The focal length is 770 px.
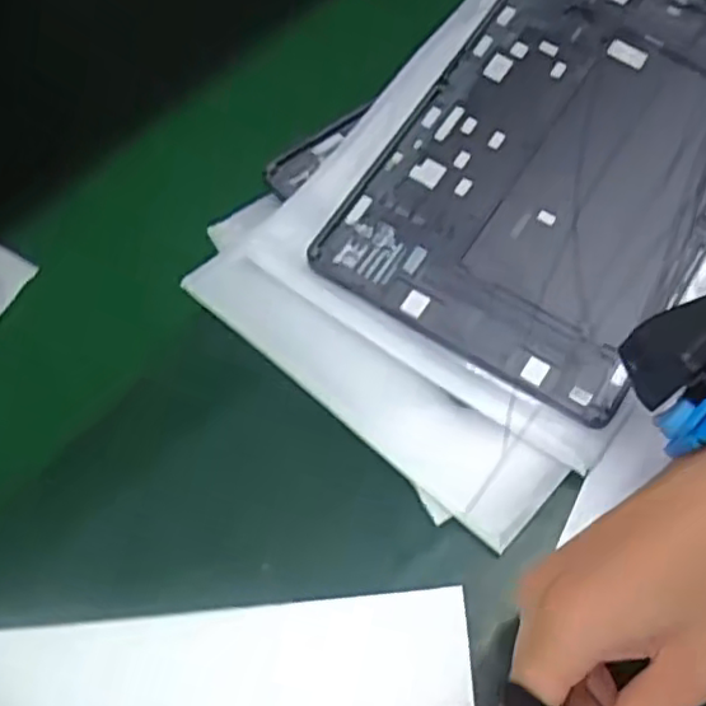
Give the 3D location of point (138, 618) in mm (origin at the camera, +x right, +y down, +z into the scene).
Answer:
(-96, 119, 345)

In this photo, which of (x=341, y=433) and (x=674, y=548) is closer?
(x=674, y=548)

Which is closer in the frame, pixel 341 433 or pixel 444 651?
pixel 444 651

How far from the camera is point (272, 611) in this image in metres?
0.337

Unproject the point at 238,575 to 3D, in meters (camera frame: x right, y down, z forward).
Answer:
(-0.052, 0.102, 0.349)

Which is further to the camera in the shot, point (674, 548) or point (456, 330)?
point (456, 330)

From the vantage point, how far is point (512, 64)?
0.423 meters

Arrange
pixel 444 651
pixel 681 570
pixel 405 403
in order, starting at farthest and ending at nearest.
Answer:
1. pixel 405 403
2. pixel 444 651
3. pixel 681 570

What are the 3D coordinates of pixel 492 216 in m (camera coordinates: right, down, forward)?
(0.071, -0.066, 0.394)

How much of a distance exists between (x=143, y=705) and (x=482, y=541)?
0.163 meters

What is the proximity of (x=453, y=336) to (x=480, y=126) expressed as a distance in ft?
0.378

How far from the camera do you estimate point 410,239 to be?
39.0cm

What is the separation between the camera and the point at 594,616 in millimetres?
230

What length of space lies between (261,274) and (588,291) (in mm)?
157

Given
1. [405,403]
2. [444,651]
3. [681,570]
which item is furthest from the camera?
[405,403]

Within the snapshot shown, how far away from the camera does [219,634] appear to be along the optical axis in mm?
337

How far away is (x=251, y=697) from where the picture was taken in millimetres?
321

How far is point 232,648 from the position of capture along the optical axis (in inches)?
13.10

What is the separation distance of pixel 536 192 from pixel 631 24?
105mm

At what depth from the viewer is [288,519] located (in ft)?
1.165

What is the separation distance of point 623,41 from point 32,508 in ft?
1.229

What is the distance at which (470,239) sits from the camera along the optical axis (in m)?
0.391

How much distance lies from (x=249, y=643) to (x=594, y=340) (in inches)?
8.37
